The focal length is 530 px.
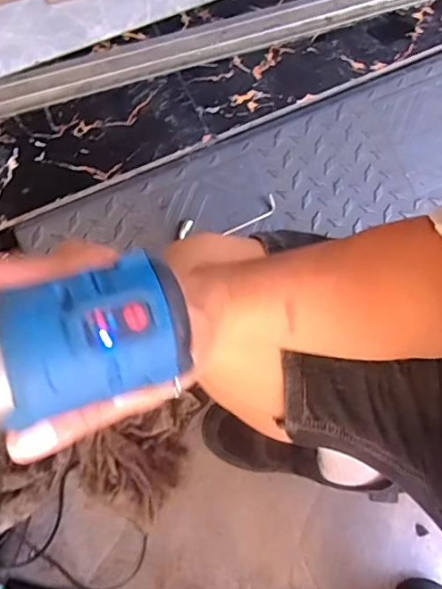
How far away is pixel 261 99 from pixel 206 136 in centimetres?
11.5

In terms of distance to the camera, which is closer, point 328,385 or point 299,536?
point 328,385

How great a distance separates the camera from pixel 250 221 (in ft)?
2.767

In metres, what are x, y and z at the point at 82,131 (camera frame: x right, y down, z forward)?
(-0.228, -0.270, 0.861)

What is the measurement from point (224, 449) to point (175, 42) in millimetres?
670

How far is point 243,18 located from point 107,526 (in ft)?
2.747

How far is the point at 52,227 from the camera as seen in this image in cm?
83.1

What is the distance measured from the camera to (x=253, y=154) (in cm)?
84.3

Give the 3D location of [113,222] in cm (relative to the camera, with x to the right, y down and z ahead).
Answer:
(-16.7, -11.6, 83.6)

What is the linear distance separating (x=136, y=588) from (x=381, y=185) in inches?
27.22

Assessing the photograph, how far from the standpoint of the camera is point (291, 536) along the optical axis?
790mm

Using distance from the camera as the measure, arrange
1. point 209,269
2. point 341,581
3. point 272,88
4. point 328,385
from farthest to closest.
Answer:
point 272,88, point 341,581, point 328,385, point 209,269

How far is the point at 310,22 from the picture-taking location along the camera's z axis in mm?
880

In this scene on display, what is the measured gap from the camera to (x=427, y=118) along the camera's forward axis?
87.4 cm

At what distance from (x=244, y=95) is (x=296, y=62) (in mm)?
115

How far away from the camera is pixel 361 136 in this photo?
0.859 meters

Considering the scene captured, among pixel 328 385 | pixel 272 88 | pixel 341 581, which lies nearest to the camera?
pixel 328 385

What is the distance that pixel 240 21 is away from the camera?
0.888 m

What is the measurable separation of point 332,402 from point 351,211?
496mm

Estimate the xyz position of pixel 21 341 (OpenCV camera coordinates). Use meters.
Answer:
(-0.071, 0.015, 0.201)

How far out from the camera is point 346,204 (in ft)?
2.821

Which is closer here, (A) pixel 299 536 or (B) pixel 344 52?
(A) pixel 299 536

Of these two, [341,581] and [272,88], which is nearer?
[341,581]
